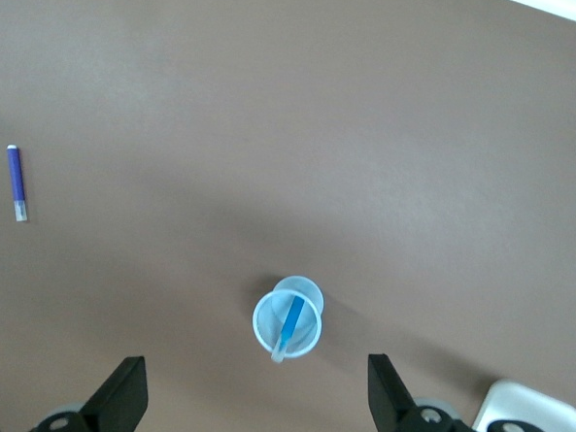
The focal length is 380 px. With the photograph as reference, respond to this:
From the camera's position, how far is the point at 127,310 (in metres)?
0.624

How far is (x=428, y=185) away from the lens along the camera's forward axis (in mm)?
537

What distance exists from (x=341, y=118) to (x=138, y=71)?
0.338 metres

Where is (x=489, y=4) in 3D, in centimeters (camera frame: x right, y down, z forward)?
(27.3, -28.8, 51.6)

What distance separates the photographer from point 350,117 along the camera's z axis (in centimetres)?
55.3

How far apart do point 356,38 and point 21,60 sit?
568mm

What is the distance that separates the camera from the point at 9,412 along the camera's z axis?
0.671 m

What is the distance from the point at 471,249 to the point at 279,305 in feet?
0.948

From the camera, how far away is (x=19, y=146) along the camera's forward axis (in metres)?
0.648

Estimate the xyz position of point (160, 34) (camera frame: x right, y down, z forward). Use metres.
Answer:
(-0.203, -0.290, 0.598)

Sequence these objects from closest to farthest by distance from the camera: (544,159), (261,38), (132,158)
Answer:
(544,159)
(261,38)
(132,158)

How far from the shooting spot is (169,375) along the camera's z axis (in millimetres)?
615

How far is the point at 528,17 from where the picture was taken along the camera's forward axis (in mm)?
508

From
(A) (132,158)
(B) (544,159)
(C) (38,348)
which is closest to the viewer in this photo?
(B) (544,159)

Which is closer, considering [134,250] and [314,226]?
[314,226]

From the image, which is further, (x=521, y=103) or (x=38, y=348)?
(x=38, y=348)

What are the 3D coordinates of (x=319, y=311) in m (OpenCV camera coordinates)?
(0.044, 0.137, 0.538)

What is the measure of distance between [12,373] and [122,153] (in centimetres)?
45.8

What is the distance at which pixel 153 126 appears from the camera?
1.985 feet

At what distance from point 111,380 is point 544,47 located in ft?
2.038

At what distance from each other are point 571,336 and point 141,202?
2.177 feet

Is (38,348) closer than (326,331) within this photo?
No

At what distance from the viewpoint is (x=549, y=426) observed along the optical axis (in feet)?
1.652
